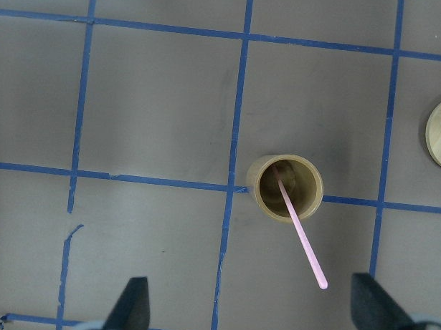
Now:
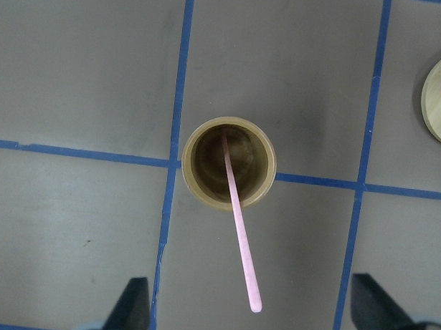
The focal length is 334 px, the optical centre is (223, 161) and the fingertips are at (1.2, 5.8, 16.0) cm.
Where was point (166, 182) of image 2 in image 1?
[225, 203]
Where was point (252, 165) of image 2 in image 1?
[295, 188]
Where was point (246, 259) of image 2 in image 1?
[311, 255]
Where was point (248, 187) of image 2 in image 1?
[297, 205]
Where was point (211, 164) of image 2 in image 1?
[262, 187]
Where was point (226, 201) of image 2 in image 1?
[285, 216]
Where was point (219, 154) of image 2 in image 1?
[269, 181]
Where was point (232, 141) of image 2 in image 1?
[280, 170]
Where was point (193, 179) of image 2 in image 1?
[261, 199]
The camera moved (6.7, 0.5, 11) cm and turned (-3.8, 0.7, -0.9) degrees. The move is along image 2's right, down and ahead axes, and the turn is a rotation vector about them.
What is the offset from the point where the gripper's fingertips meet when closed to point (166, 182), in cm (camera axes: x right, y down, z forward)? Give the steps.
Same point in image 1: (225, 203)
Lens distortion: small
Corrected for the turn = (225, 203) rotated by (3.8, -0.7, 0.9) degrees = (220, 181)
Parallax in x = 220 - 166 = 54 px
Pixels from centre = 220 - 223 = -3 px
Depth = (focal length · move right - pixels from centre · move ahead) / parallax = (334 · 6.7 - (-3) · 11) / 54 = (2237.8 - (-33)) / 54 = 2270.8 / 54 = 42.1 cm
Right of the camera = (x - centre x) · depth / focal length = (166 - 223) · 42.1 / 334 = -7.2 cm
Down from the camera = (y - centre y) · depth / focal length = (182 - 161) · 42.1 / 334 = 2.6 cm
Offset = (right, down, depth) - fingertips = (-7.2, 2.6, 42.1) - (1.2, 5.8, 16.0) = (-8.4, -3.2, 26.1) cm
Between the fingers? no
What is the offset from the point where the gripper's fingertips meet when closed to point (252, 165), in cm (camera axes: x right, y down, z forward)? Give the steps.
Same point in image 1: (295, 188)
Lens distortion: small
Corrected for the turn = (295, 188) rotated by (3.8, -0.7, 0.9) degrees = (290, 167)
Parallax in x = 290 - 252 = 38 px
Pixels from centre = 290 - 223 = 67 px
Depth = (focal length · move right - pixels from centre · move ahead) / parallax = (334 · 6.7 - 67 · 11) / 38 = (2237.8 - 737) / 38 = 1500.8 / 38 = 39.5 cm
Right of the camera = (x - centre x) · depth / focal length = (252 - 223) · 39.5 / 334 = 3.4 cm
Down from the camera = (y - centre y) · depth / focal length = (165 - 161) · 39.5 / 334 = 0.5 cm
Offset = (right, down, depth) - fingertips = (3.4, 0.5, 39.5) - (1.2, 5.8, 16.0) = (2.2, -5.3, 23.5) cm
Between the fingers? no
